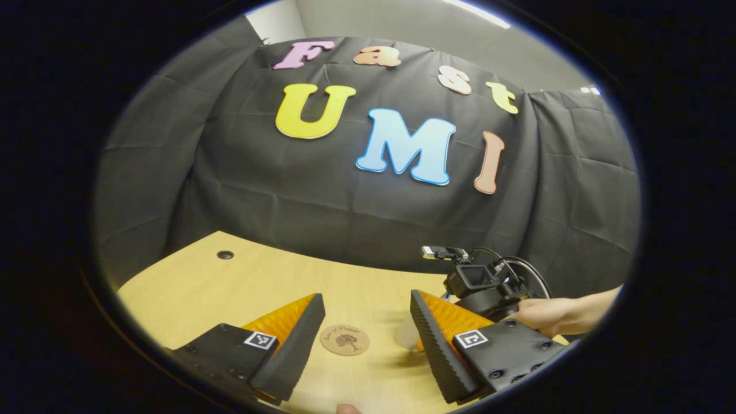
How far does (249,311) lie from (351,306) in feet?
0.85

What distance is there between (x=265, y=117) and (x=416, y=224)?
96.7 cm

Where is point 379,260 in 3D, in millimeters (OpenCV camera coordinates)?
(49, 248, 845)

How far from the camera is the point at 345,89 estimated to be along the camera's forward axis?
71.7 cm

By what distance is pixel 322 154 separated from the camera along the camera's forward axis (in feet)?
2.48

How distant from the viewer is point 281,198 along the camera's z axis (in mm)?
763

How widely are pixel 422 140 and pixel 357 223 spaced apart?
1.733 ft

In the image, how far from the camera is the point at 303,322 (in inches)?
3.65

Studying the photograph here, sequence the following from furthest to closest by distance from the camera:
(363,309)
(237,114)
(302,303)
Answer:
(237,114), (363,309), (302,303)

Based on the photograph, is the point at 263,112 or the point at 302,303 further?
the point at 263,112

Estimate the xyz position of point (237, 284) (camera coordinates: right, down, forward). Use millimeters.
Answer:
(-338, 207, 352)

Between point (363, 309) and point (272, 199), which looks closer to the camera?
point (363, 309)

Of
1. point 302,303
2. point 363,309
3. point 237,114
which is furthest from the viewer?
point 237,114

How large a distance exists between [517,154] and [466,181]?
1.550 feet

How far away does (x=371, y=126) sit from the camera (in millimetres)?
759

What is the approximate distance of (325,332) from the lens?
305 millimetres

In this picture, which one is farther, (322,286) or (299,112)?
(299,112)

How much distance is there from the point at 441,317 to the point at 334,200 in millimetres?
734

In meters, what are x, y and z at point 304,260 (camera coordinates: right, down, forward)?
(-0.241, 0.198, 0.638)

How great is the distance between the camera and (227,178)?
2.350 feet

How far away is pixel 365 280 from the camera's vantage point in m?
0.60

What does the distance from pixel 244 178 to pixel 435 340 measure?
95.7 centimetres

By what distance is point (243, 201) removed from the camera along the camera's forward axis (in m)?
0.74
